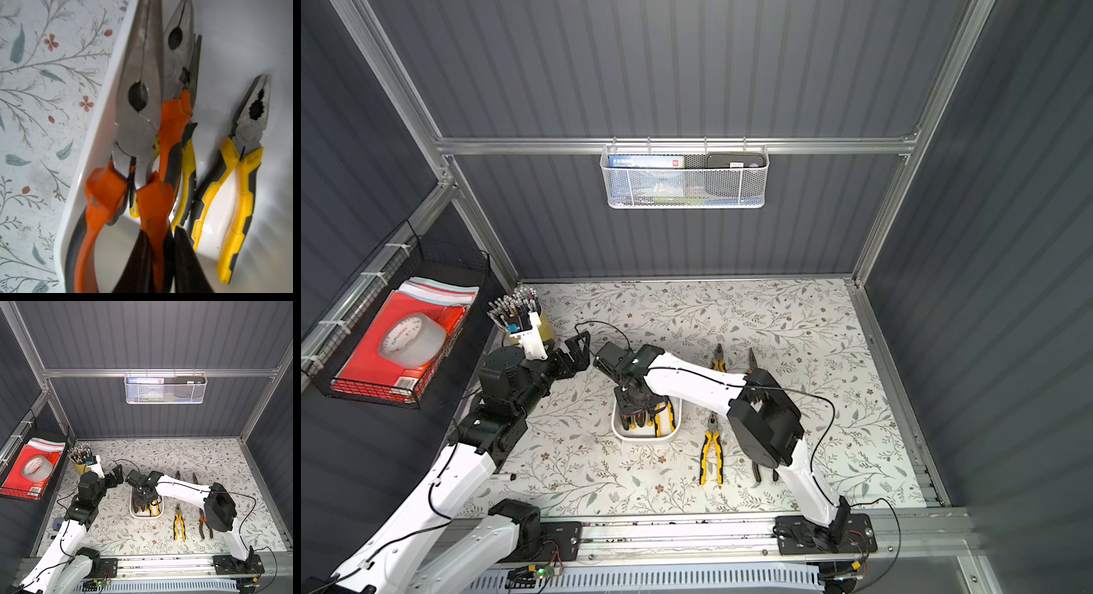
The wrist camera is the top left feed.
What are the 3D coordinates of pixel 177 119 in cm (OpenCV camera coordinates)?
(2.0, -1.6, 10.6)

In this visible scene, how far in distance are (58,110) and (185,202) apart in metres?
0.149

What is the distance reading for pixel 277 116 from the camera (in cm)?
13.0

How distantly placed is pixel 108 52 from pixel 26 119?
10.9 cm

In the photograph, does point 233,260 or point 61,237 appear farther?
point 233,260

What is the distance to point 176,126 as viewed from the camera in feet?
0.348

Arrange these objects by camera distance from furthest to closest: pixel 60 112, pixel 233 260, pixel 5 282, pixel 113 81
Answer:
pixel 5 282 → pixel 60 112 → pixel 233 260 → pixel 113 81

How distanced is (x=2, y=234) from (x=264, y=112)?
31.0 cm

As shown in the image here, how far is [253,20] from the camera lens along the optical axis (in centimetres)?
12.3

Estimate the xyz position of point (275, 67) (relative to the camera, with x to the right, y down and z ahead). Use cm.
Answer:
(10.8, -6.2, 12.4)

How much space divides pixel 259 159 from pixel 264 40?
0.298 feet

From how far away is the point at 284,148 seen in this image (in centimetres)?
13.3

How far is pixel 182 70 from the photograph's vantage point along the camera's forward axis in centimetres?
10.1

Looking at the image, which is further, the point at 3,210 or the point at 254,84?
the point at 3,210

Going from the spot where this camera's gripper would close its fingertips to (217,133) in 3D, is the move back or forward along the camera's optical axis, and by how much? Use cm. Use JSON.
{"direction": "forward", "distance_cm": 4.9}

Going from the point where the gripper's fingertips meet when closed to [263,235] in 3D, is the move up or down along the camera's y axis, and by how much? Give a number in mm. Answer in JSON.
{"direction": "down", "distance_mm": 26}

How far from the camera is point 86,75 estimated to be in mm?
163

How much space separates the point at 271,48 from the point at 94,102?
16.2cm

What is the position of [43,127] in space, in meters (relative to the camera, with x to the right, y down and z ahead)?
(-0.104, -0.018, 0.183)

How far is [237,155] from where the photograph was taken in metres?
0.127

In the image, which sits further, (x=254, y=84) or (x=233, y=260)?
(x=233, y=260)

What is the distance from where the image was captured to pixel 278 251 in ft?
0.393

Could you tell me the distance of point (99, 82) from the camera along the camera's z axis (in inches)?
6.33

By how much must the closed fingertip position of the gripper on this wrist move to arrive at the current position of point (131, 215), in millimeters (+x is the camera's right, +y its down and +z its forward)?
(-25, 12, 67)

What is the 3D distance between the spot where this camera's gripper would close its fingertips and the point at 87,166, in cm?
6.1

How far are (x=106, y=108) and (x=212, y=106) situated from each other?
94 millimetres

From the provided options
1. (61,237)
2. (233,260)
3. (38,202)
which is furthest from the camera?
(38,202)
